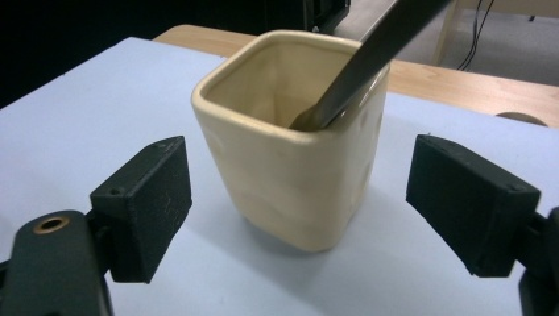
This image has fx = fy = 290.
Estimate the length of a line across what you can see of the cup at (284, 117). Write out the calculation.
Actual span ≈ 12.8 cm
Edge pixels: (262, 229), (302, 32)
Span in pixels = √((302 − 262)² + (229 − 32)²) = 201 px
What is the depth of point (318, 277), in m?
0.184
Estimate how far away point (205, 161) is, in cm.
26.5
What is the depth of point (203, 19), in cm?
134.3
